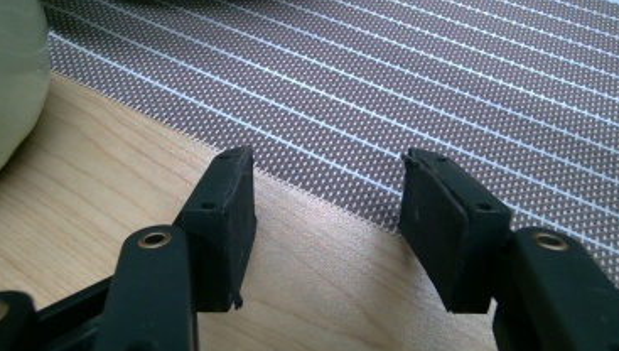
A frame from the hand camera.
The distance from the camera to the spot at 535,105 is 136 millimeters.
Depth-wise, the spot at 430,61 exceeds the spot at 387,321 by 46 millimeters.
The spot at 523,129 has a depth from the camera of 131 millimeters.
